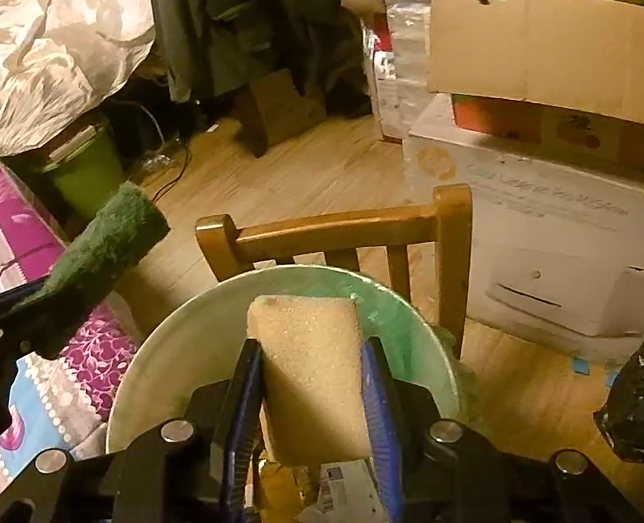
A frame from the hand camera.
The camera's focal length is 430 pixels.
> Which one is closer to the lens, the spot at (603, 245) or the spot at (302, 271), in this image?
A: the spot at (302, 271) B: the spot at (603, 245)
A
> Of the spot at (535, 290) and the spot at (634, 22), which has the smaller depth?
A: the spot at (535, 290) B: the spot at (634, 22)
B
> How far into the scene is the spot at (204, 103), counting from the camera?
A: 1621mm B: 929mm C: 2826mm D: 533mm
A
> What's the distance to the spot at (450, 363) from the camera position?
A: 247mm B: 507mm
A
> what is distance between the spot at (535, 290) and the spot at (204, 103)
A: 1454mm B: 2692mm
A
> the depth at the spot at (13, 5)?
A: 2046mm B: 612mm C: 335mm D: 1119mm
D
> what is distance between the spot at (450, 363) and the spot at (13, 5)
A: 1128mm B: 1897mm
B
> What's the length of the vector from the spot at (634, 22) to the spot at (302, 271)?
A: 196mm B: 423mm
B
